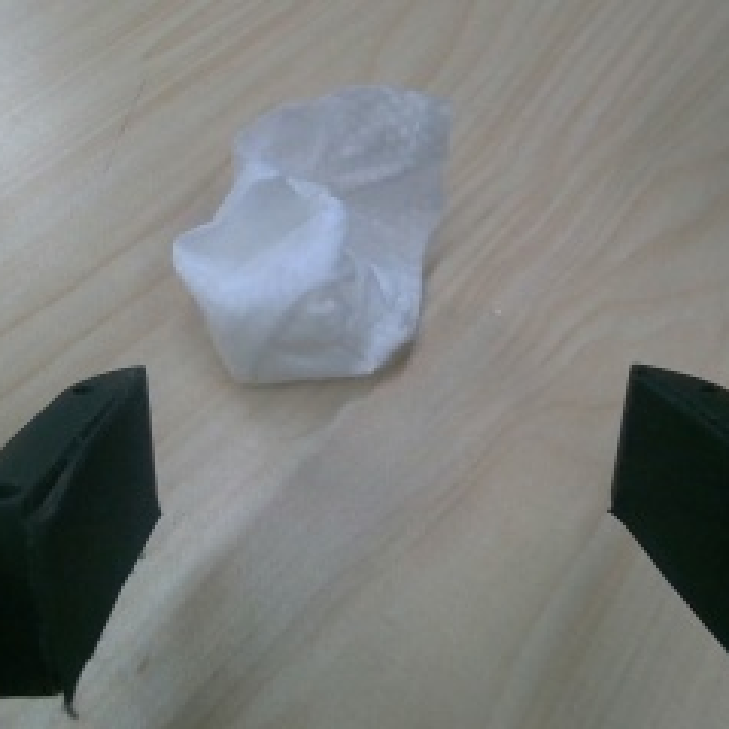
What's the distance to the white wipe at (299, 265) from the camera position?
roughly 14.7 cm
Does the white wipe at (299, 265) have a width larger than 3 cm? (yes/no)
yes
